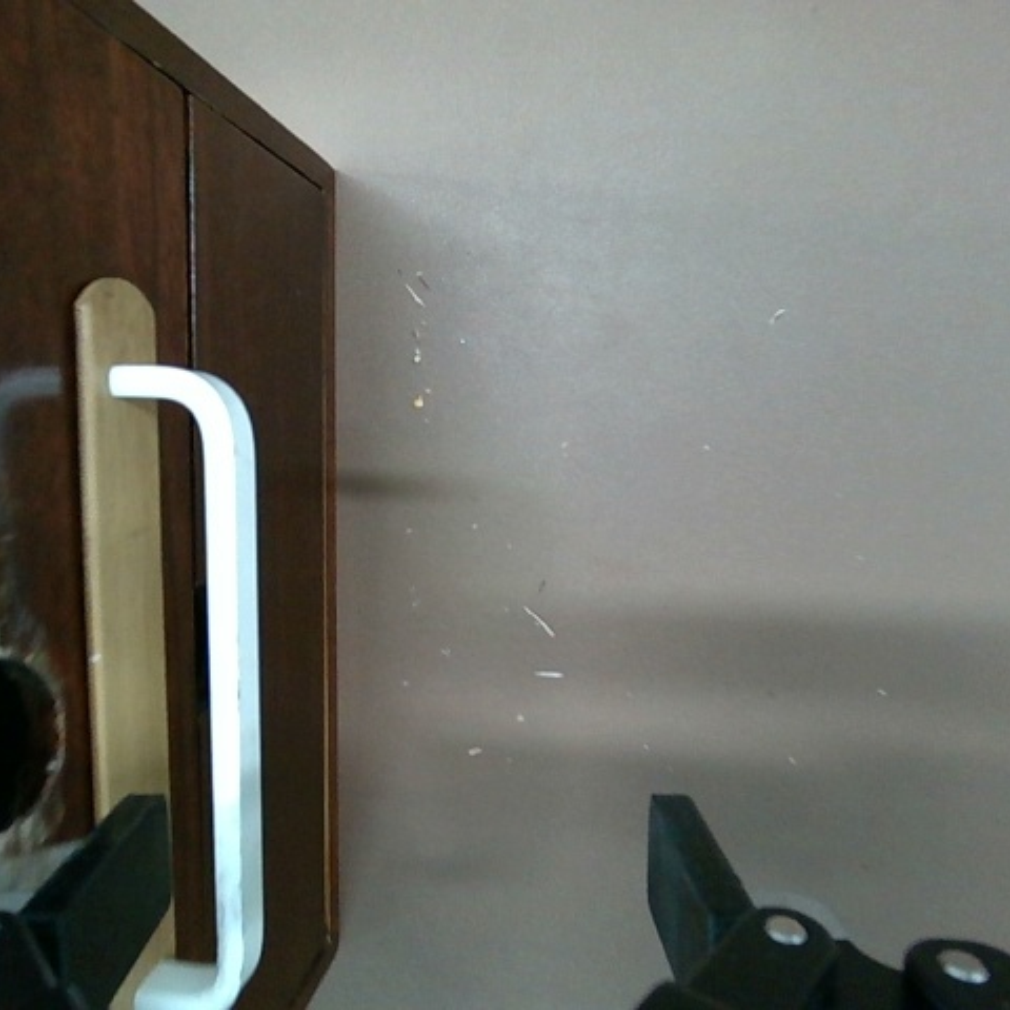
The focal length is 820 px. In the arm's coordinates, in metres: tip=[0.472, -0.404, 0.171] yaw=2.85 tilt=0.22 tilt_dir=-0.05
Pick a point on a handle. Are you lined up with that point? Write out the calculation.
Handle: pixel (232, 840)
Spot straight below the gripper: (527, 606)
Offset right in the image ≈ -0.050 m
Offset up in the image ≈ -0.019 m
Image right, in the arm's axes = (cos(yaw), sin(yaw)) = (cos(2.85), sin(2.85)) = (-0.958, 0.287)
Image up, in the arm's axes = (-sin(yaw), cos(yaw)) = (-0.287, -0.958)
Move = offset right × image right + offset up × image up = -0.050 × (-0.958, 0.287) + (-0.019) × (-0.287, -0.958) = (0.053, 0.004) m
Target = tip + move = (0.472, -0.404) + (0.053, 0.004) = (0.525, -0.400) m
Distance to move = √(0.053² + 0.004²) = 0.053 m
Lined up (within 0.02 m)? 0.053 ≥ 0.02, so no
